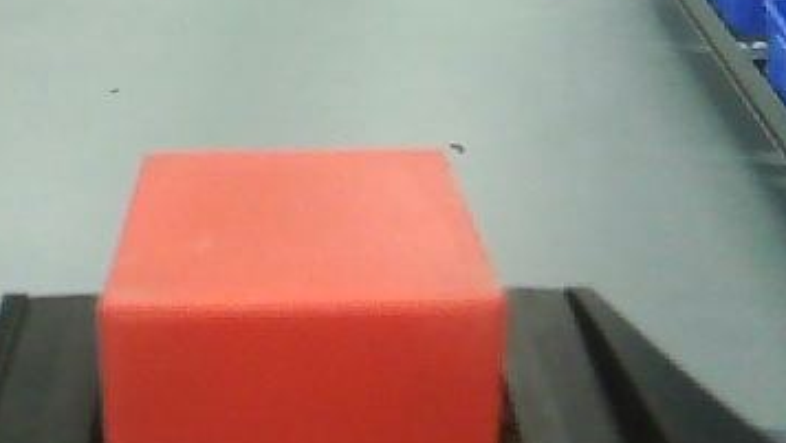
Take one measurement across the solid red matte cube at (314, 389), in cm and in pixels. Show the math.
Actual size ≈ 3.3 cm
Edge pixels: (105, 392), (501, 387)
Size in the image = √((501 − 105)² + (392 − 387)²) = 396 px
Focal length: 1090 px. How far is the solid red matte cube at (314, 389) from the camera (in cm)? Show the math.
Distance = focal length × actual size ÷ size in the image = 1090 × 3.3 ÷ 396 = 9.1 cm
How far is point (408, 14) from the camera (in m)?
2.65
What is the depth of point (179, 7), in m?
2.70
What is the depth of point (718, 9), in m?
2.11
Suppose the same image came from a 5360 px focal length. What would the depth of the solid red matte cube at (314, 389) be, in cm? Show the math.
Distance = focal length × actual size ÷ size in the image = 5360 × 3.3 ÷ 396 = 44.7 cm
